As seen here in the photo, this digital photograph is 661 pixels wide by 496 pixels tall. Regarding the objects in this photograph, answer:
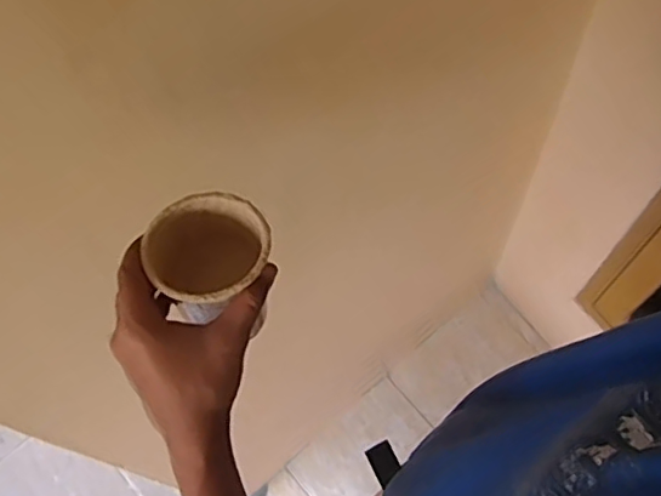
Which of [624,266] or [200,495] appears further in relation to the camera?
[624,266]

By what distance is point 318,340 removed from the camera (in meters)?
2.041

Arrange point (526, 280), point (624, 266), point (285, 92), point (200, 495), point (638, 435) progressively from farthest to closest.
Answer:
1. point (526, 280)
2. point (285, 92)
3. point (624, 266)
4. point (200, 495)
5. point (638, 435)

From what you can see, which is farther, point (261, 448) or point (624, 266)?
point (261, 448)

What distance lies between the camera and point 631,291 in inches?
62.65

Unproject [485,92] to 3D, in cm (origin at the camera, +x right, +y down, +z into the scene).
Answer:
(37.2, -37.0, 163.0)

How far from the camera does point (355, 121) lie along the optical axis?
1.804m

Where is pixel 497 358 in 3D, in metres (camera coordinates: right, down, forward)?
(0.515, 0.340, 2.043)

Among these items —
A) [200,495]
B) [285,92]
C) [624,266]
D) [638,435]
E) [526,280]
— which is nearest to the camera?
[638,435]

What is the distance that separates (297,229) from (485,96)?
666 mm

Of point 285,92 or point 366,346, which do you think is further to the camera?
point 366,346

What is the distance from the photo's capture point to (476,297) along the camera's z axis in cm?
207.2

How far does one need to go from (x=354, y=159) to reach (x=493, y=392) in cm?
140.1

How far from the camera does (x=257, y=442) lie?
1.919 m

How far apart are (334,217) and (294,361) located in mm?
443

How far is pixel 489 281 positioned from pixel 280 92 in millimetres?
848

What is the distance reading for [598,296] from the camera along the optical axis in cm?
166.5

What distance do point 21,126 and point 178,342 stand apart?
9.28 inches

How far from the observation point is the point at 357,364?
2.056 meters

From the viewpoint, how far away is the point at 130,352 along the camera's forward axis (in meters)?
0.463

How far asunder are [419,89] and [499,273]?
0.644 m

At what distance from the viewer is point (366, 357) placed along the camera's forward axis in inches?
81.34

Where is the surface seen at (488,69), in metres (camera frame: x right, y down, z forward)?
(0.365, -0.410, 1.575)
